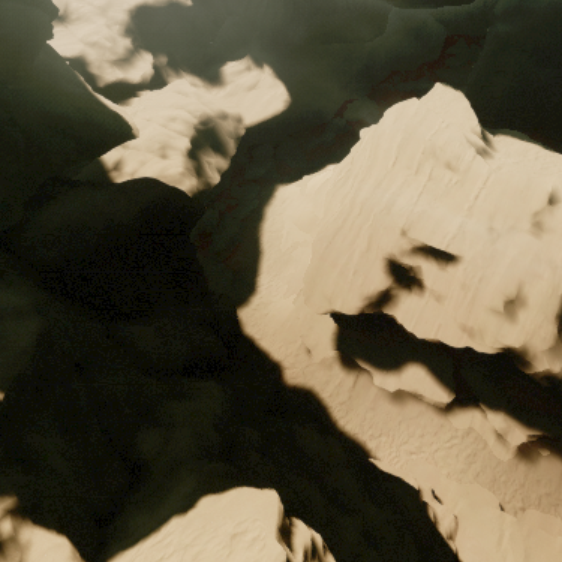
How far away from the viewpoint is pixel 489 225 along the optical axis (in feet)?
74.9

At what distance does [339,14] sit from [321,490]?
117 ft

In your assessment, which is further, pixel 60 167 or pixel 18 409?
pixel 60 167

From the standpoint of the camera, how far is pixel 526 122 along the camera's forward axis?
3716 centimetres

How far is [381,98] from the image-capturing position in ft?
149

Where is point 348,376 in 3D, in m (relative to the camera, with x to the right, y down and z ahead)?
(3.60, 4.76, 24.90)

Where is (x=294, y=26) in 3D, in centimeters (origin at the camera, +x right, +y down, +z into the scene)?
(120, -2127, 3797)

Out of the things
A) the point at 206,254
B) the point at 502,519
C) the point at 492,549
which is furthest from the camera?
the point at 206,254

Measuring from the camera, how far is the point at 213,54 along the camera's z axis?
39304 mm

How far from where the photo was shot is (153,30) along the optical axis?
37.0 metres

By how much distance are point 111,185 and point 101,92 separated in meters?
15.3

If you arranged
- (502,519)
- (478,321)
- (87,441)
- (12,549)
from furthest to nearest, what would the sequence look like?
(478,321)
(502,519)
(87,441)
(12,549)

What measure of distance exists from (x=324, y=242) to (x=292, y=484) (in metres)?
13.7

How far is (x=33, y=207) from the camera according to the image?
20.3 metres

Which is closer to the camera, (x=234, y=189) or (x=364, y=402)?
(x=364, y=402)

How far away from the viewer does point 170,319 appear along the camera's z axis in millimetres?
19156

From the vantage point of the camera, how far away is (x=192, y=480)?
13.1 metres

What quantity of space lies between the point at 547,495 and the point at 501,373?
5299mm

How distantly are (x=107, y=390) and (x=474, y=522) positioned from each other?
45.7 ft

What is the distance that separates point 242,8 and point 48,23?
23002 mm

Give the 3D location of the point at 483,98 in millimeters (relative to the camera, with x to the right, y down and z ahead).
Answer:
(17721, -16012, 38416)

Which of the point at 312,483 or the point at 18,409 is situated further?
the point at 312,483

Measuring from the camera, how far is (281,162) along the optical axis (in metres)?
38.1
